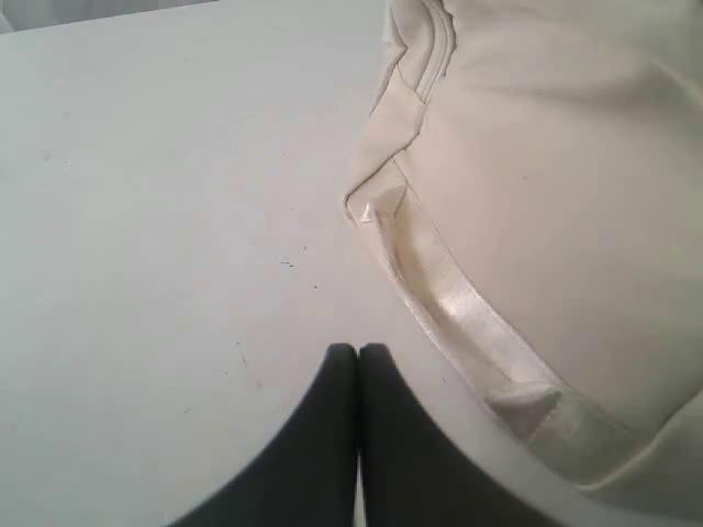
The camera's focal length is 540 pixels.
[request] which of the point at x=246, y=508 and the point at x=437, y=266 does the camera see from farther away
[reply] the point at x=437, y=266
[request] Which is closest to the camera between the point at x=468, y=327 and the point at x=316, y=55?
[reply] the point at x=468, y=327
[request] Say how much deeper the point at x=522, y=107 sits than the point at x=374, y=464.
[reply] 16.3 centimeters
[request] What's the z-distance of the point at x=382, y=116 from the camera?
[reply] 35.0 centimeters
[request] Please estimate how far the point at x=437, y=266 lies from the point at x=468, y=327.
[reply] 3.7 centimeters
